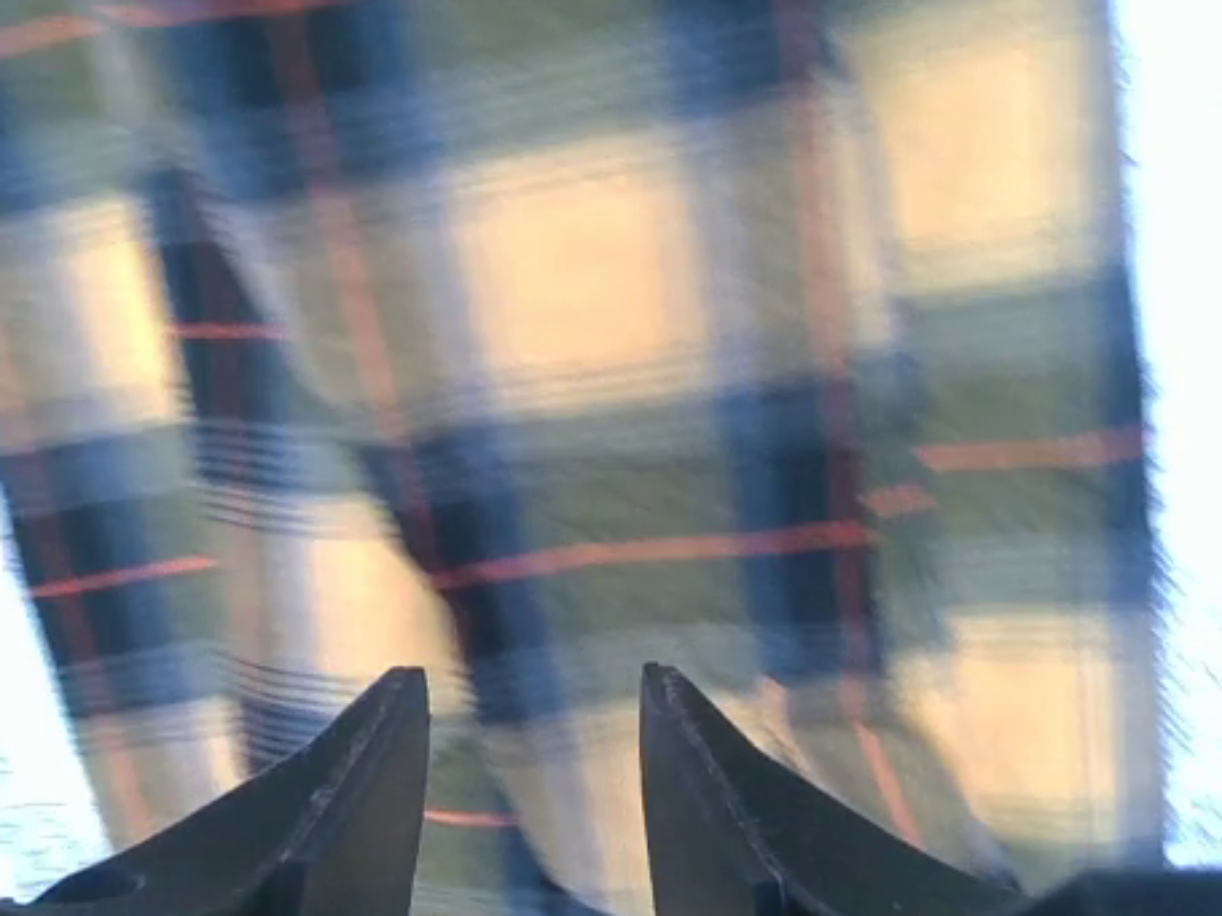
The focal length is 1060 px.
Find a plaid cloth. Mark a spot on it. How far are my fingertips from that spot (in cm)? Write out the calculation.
Where the fingertips would meet: at (530, 690), depth ≈ 14.9 cm
Plaid cloth: at (525, 299), depth ≈ 24.2 cm
Ahead = object depth - fingertip depth = 24.2 - 14.9 = 9.3 cm
Right of the fingertips ≈ -0.2 cm
Down from the fingertips ≈ -7.8 cm
Total distance = √(ahead² + right² + down²) = √(9.3² + (-0.2)² + (-7.8)²) = 12.1 cm
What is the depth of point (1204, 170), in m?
0.219
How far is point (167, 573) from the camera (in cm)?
28.7
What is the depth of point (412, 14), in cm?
22.8
